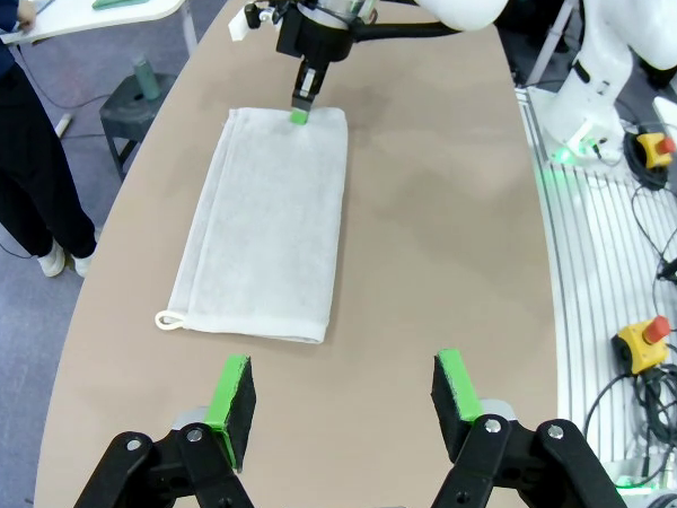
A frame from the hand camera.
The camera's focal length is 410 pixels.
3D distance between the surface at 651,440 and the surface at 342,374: 55.9 centimetres
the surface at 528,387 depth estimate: 41.9 centimetres
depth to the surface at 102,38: 214.9 centimetres
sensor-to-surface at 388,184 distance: 54.2 centimetres
